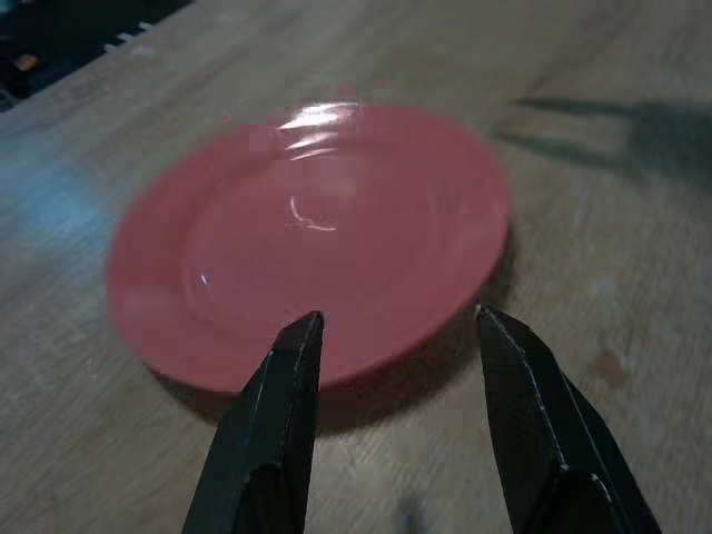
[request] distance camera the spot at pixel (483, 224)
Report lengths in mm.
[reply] That's 204 mm.
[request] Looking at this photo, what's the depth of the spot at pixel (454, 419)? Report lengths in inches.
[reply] I'd say 6.6 in.
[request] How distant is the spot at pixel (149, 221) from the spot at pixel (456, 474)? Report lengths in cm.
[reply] I get 20.5 cm.
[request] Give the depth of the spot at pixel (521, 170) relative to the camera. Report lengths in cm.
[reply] Looks like 24.8 cm.
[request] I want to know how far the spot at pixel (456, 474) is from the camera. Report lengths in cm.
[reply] That's 15.5 cm.
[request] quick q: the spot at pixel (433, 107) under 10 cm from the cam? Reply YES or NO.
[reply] NO
